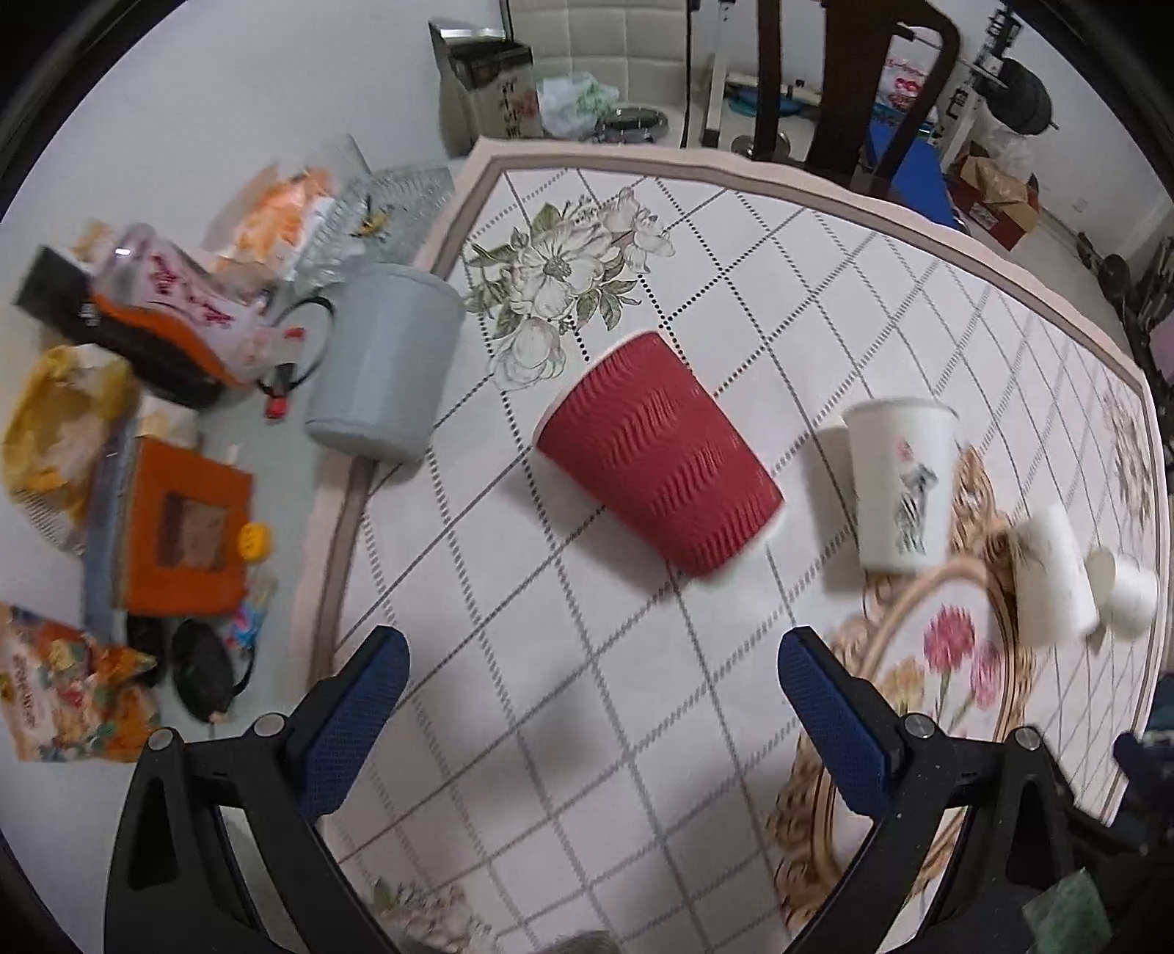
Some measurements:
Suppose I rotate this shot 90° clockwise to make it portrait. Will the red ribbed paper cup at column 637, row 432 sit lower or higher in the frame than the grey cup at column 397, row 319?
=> lower
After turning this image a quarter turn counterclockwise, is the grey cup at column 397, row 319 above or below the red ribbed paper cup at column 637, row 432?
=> below
